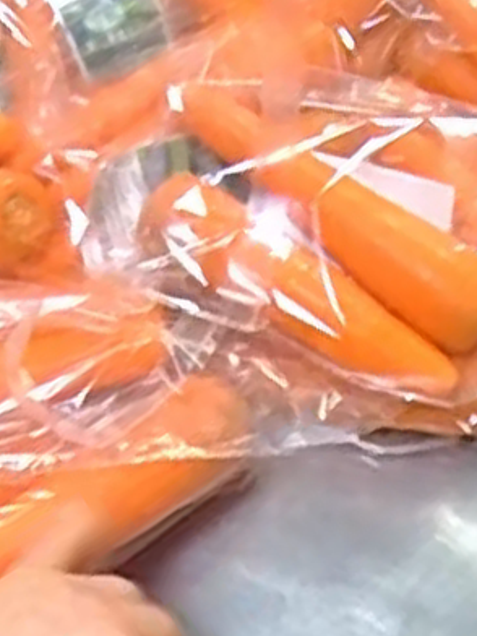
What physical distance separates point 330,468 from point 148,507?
108 millimetres

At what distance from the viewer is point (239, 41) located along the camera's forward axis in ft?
2.091

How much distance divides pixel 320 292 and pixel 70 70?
0.659 feet

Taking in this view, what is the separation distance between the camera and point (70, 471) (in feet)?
1.664

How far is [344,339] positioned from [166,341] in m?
0.084

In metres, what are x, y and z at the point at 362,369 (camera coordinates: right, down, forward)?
(0.058, 0.023, 0.534)

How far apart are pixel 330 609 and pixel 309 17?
1.054 ft

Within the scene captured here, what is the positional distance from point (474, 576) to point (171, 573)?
146 millimetres

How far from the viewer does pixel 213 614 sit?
552 mm

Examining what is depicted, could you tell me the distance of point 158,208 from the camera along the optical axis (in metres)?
0.562

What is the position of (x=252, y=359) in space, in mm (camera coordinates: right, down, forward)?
(7, 19, 542)

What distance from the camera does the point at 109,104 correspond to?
616 mm

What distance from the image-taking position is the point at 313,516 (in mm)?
575

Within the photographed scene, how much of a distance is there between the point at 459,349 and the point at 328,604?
13.6 centimetres

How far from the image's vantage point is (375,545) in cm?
56.4

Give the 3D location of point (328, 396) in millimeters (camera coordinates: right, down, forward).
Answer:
(43, 36, 539)

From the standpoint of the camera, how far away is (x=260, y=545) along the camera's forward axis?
569 mm

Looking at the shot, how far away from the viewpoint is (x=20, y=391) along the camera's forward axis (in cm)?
52.7
